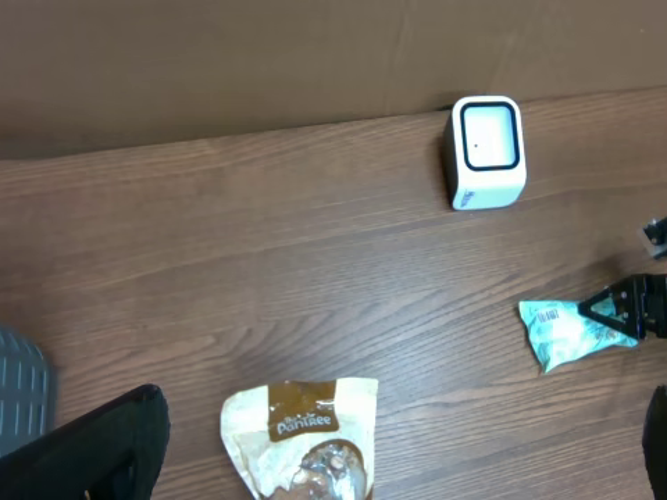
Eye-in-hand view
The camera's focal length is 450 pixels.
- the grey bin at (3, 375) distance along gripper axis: 20.7 centimeters
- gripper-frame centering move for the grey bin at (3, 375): 32.0 centimeters left; 17.6 centimeters down
